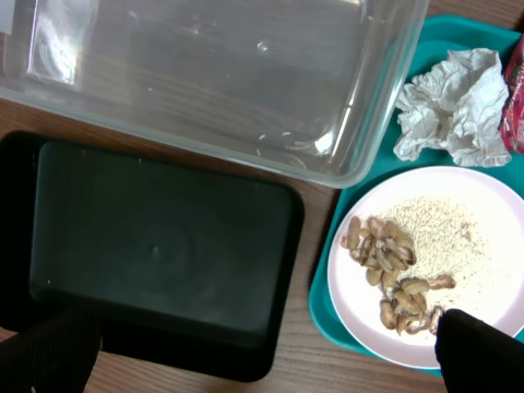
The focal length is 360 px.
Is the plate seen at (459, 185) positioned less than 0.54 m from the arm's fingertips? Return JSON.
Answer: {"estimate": true}
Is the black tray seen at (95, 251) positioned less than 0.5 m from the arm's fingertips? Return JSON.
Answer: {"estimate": true}
